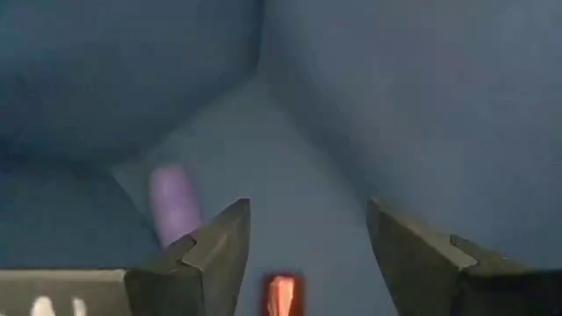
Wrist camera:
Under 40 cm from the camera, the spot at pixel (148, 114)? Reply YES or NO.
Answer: YES
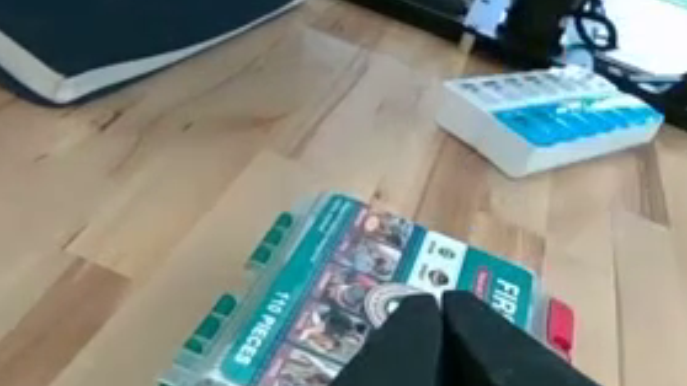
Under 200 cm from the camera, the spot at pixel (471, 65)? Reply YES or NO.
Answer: YES
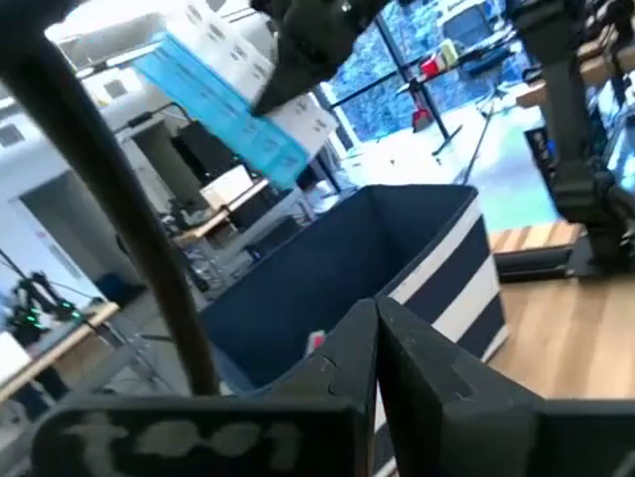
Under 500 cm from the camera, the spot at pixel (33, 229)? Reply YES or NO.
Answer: YES
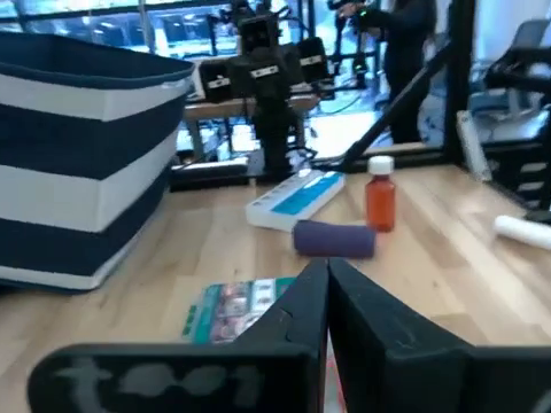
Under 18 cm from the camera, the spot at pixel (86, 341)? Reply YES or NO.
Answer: NO
